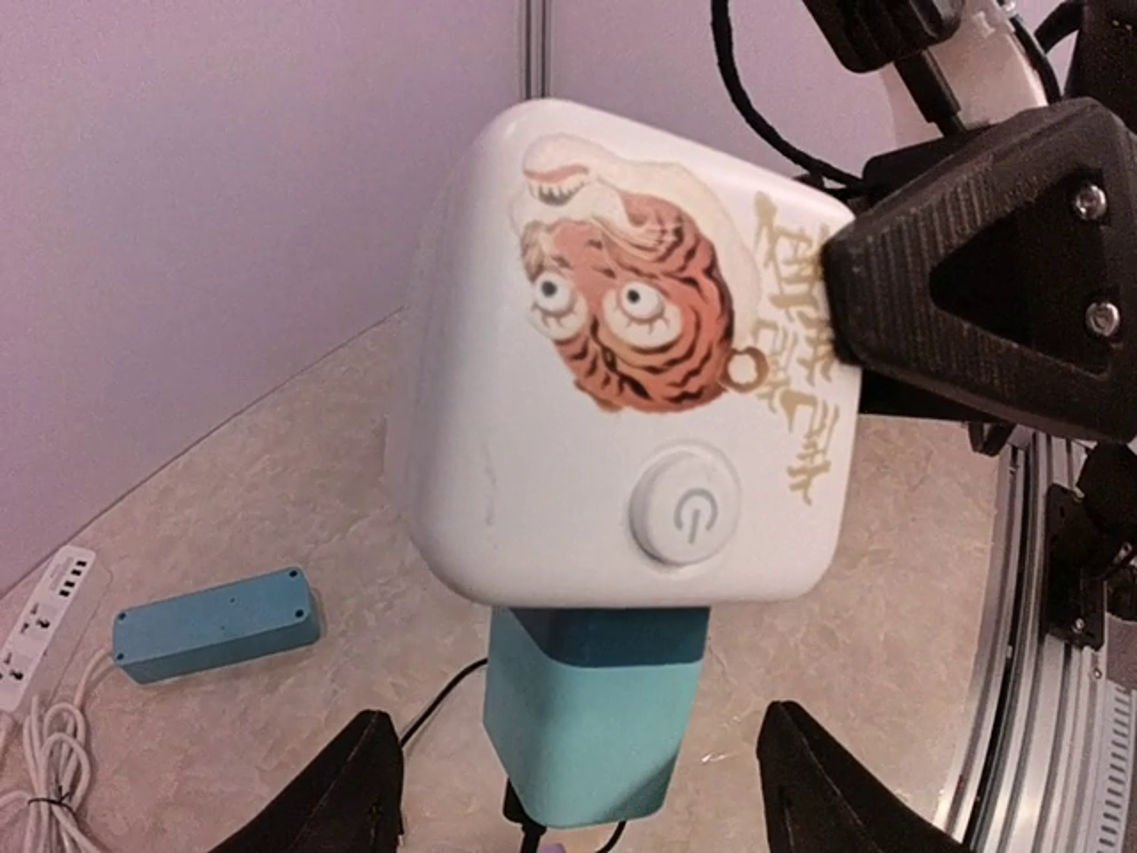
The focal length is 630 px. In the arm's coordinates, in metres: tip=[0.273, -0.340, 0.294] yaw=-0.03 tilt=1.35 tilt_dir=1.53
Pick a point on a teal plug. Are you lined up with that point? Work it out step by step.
Teal plug: pixel (596, 720)
Spot straight below the gripper: (578, 738)
Gap right in the picture ≈ 0.002 m
Gap up in the picture ≈ -0.002 m
Picture right, in the arm's axes = (cos(yaw), sin(yaw)) = (cos(-0.03), sin(-0.03)) = (1.000, -0.030)
Picture up, in the arm's axes = (-sin(yaw), cos(yaw)) = (0.030, 1.000)
Move = gap right × picture right + gap up × picture up = 0.002 × (1.000, -0.030) + (-0.002) × (0.030, 1.000) = (0.002, -0.002) m
New position = tip + move = (0.273, -0.340) + (0.002, -0.002) = (0.275, -0.342) m
Distance to move = √(0.002² + (-0.002)²) = 0.003 m
Lined up (within 0.02 m)? 0.003 < 0.02, so yes
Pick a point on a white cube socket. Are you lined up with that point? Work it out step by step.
White cube socket: pixel (622, 356)
Spot straight below the gripper: (578, 738)
Gap right in the picture ≈ 0.003 m
Gap up in the picture ≈ 0.013 m
Picture right, in the arm's axes = (cos(yaw), sin(yaw)) = (cos(-0.03), sin(-0.03)) = (1.000, -0.030)
Picture up, in the arm's axes = (-sin(yaw), cos(yaw)) = (0.030, 1.000)
Move = gap right × picture right + gap up × picture up = 0.003 × (1.000, -0.030) + 0.013 × (0.030, 1.000) = (0.003, 0.013) m
New position = tip + move = (0.273, -0.340) + (0.003, 0.013) = (0.276, -0.327) m
Distance to move = √(0.003² + 0.013²) = 0.013 m
Lined up (within 0.02 m)? 0.013 < 0.02, so yes
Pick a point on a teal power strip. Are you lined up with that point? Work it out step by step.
Teal power strip: pixel (215, 622)
Spot straight below the gripper: (578, 738)
Gap right in the picture ≈ -0.243 m
Gap up in the picture ≈ 0.167 m
Picture right, in the arm's axes = (cos(yaw), sin(yaw)) = (cos(-0.03), sin(-0.03)) = (1.000, -0.030)
Picture up, in the arm's axes = (-sin(yaw), cos(yaw)) = (0.030, 1.000)
Move = gap right × picture right + gap up × picture up = -0.243 × (1.000, -0.030) + 0.167 × (0.030, 1.000) = (-0.238, 0.174) m
New position = tip + move = (0.273, -0.340) + (-0.238, 0.174) = (0.035, -0.166) m
Distance to move = √((-0.238)² + 0.174²) = 0.295 m
Lined up (within 0.02 m)? 0.295 ≥ 0.02, so no
